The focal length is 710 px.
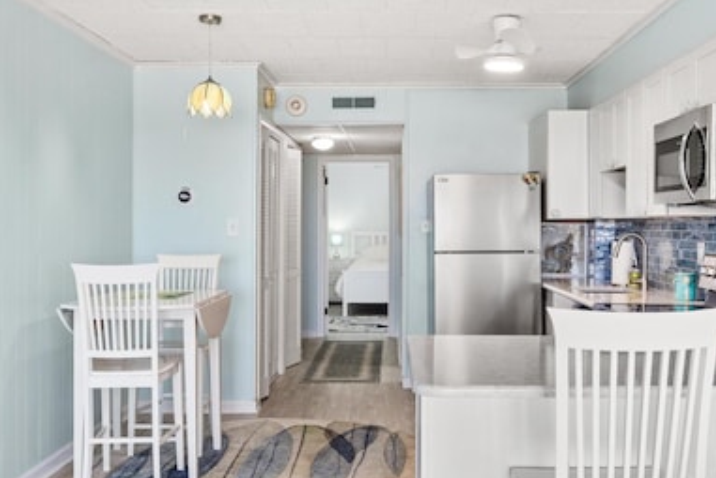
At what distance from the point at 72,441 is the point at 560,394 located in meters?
3.34

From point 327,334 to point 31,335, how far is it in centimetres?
484

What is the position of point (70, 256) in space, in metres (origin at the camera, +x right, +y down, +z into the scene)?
(-1.58, 0.10, 4.05)

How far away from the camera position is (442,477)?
1.92 metres

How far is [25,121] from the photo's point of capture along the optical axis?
3.54 meters

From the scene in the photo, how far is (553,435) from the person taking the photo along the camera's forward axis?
1928mm

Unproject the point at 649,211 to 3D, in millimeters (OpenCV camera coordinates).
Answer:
(1489, -139, 3552)

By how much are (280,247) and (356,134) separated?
124 centimetres

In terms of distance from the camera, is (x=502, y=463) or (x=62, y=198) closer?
(x=502, y=463)

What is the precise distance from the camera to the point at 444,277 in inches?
199

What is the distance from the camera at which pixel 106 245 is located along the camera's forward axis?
4590mm

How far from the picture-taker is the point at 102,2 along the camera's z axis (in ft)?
12.0

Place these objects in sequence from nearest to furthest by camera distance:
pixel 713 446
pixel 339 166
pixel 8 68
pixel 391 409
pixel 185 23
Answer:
1. pixel 713 446
2. pixel 8 68
3. pixel 185 23
4. pixel 391 409
5. pixel 339 166

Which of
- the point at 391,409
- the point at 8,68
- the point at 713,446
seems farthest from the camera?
the point at 391,409

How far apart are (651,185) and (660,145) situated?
0.91 feet

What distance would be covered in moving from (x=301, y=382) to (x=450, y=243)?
179cm

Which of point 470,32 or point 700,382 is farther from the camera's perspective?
point 470,32

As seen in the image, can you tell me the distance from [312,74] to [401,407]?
2.47 meters

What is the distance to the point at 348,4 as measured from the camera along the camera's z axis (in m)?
3.59

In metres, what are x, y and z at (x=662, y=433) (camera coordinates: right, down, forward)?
(0.68, 0.43, 1.54)

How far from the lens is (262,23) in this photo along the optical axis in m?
3.95

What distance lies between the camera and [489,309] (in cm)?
501

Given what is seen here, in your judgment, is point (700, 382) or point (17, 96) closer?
point (700, 382)
